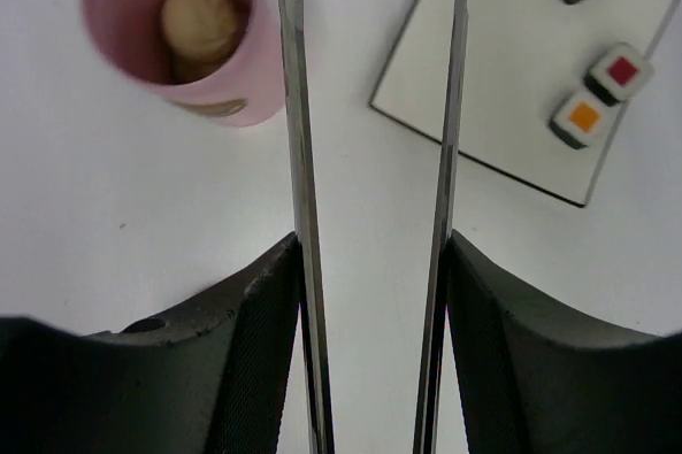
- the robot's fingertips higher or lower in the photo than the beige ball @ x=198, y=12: lower
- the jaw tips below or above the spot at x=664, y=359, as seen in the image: above
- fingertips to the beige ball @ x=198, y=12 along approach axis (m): 0.23
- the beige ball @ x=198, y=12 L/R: left
